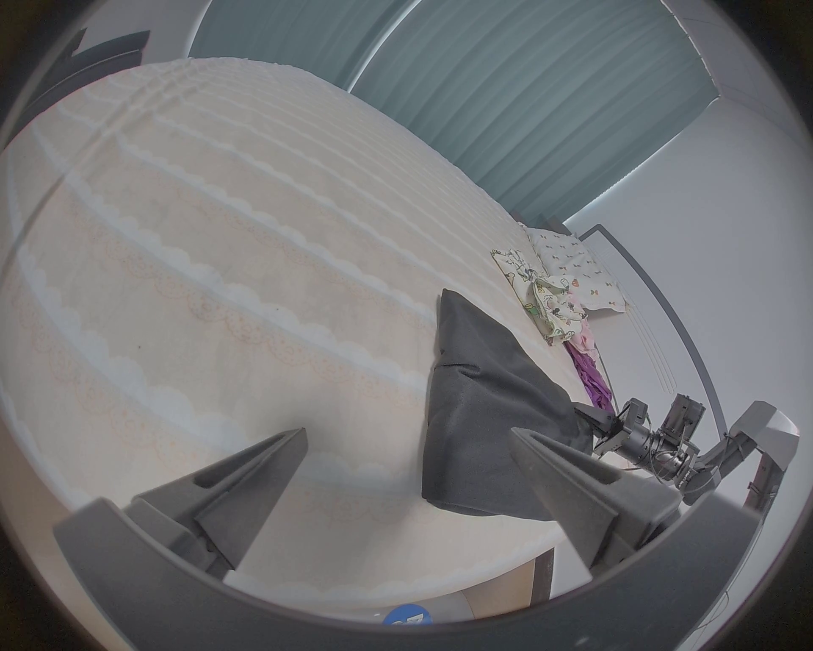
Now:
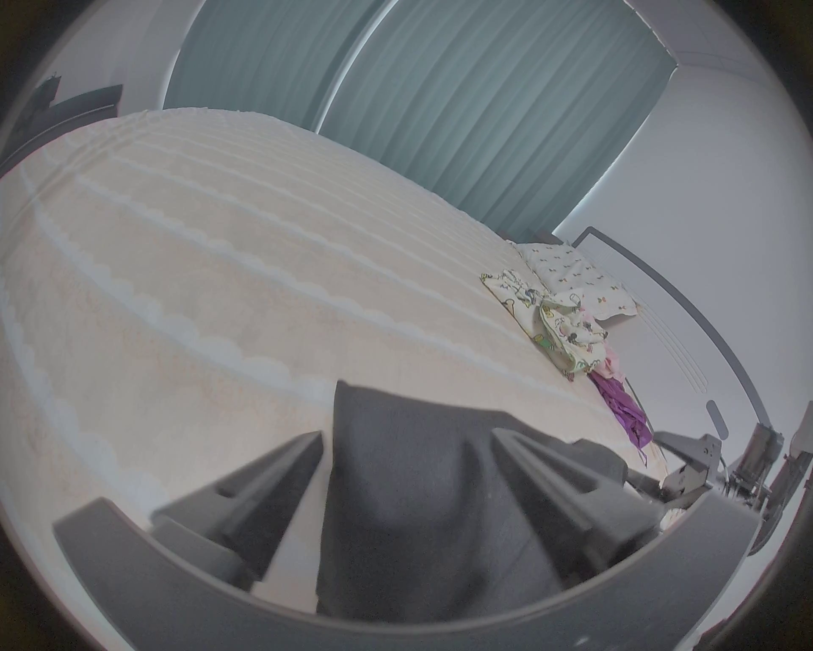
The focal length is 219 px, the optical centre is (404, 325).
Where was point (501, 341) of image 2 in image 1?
[500, 300]
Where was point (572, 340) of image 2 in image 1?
[555, 312]
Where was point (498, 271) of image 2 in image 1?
[506, 250]
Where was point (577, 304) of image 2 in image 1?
[566, 287]
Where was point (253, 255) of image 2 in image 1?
[350, 212]
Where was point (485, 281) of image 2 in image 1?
[494, 256]
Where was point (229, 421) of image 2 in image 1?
[362, 304]
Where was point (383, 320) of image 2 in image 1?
[430, 268]
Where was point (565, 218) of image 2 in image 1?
[577, 211]
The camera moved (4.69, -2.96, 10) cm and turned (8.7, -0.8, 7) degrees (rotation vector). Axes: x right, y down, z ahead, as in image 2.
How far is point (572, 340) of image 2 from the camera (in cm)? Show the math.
Match in image 1: (555, 312)
Lens distortion: too large to triangulate
Depth ≈ 32.6 cm
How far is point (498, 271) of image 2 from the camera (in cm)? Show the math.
Match in image 1: (506, 250)
Lens distortion: too large to triangulate
Depth ≈ 52.7 cm
